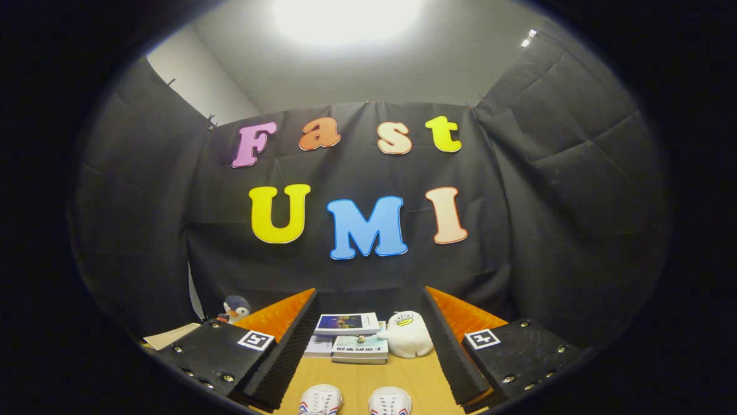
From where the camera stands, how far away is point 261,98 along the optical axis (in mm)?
2051

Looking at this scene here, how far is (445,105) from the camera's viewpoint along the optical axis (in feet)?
3.497

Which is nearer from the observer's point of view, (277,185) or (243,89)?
(277,185)

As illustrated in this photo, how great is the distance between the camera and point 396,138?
102.4 centimetres

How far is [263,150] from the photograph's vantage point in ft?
3.355

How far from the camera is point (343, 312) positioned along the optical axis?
2.764 feet

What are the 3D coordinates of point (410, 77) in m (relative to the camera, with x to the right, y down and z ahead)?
(0.479, -1.720, 1.831)

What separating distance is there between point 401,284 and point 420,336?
41.6 centimetres

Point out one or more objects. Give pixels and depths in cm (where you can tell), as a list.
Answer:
- white plush toy [408, 333]: 46.7 cm
- wooden table [366, 377]
- penguin toy [236, 309]: 49.8 cm
- flat beige sheet [171, 336]

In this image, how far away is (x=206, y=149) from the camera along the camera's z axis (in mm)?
986

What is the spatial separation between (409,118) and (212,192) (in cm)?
125.9

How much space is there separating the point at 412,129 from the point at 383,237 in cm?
68.9

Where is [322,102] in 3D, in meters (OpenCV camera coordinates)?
(-0.608, -1.584, 2.268)

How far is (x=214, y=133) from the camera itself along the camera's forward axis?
102.7 cm

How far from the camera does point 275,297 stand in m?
0.844

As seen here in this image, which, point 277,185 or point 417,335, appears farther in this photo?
point 277,185

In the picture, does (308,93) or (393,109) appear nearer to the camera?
(393,109)

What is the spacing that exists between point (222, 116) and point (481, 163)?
232.5cm
